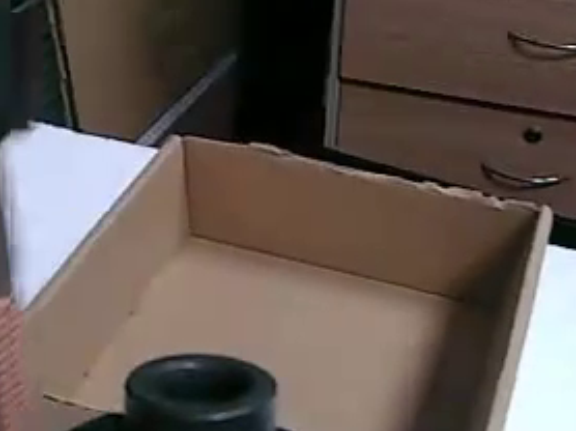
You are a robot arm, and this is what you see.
Q1. Give me the depth of the spot at (351, 44).
Options: 2907 mm | 1371 mm
A1. 1371 mm

Q2. Distance of the spot at (278, 266) relative to the spot at (384, 253)?
Options: 137 mm | 29 mm | 48 mm | 81 mm
A2. 48 mm

Q3. What depth does the camera see the spot at (384, 253) at?
Options: 174 mm | 113 mm | 267 mm | 409 mm
A3. 409 mm

Q4. Give the depth of the spot at (199, 270) relative to the camera.
Options: 164 mm | 418 mm | 261 mm | 102 mm
A4. 418 mm

Q5. Which is closer to where the photo was taken from, the spot at (361, 179) or the spot at (434, 96)?
Options: the spot at (434, 96) | the spot at (361, 179)
A5. the spot at (361, 179)

Q6. How much distance separates the camera from the spot at (278, 266)?
Options: 215 mm | 831 mm | 423 mm | 110 mm
A6. 423 mm

